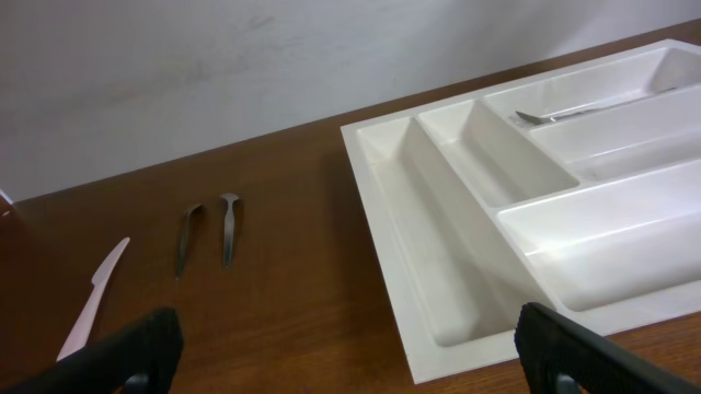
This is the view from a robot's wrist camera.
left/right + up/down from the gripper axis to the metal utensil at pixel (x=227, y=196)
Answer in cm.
left: 16.7 centimetres, down: 13.5 centimetres
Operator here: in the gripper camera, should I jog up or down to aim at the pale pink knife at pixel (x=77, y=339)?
down
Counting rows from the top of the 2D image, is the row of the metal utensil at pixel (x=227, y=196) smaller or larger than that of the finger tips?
smaller
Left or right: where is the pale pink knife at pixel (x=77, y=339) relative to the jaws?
left
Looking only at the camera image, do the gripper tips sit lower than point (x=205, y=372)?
no
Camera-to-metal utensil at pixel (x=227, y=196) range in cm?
47.5 centimetres
